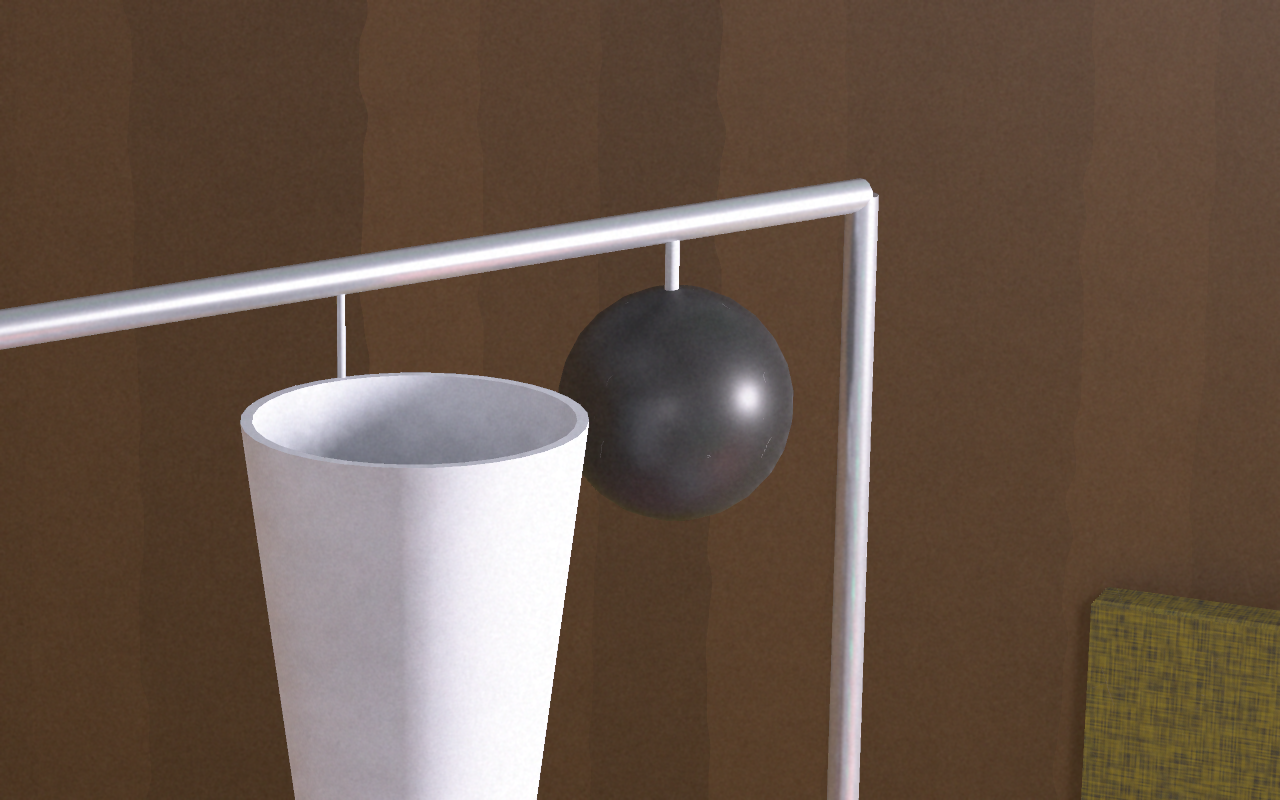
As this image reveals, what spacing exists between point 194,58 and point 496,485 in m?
2.743

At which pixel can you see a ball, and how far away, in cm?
(679, 402), 95.2 cm

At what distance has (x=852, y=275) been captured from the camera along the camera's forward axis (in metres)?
1.015

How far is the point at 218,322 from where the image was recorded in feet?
11.810

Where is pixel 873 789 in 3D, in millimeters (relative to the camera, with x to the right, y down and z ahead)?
(244, 407, 3634)

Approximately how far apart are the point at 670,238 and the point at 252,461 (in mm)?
160

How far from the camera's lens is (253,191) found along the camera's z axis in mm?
3557

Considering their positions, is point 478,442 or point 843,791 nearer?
point 478,442

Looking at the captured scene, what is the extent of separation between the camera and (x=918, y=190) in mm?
3459

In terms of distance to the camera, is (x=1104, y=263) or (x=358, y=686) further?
(x=1104, y=263)

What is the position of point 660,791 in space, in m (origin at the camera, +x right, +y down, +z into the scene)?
(0.022, 0.413, 3.668)

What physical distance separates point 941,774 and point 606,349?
106.53 inches

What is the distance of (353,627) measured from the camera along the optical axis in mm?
853

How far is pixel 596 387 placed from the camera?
3.153ft

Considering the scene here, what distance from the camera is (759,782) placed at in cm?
365.0

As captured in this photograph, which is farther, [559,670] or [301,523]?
[559,670]

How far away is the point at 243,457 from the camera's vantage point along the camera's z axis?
3635 millimetres

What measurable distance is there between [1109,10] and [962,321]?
1.129 ft
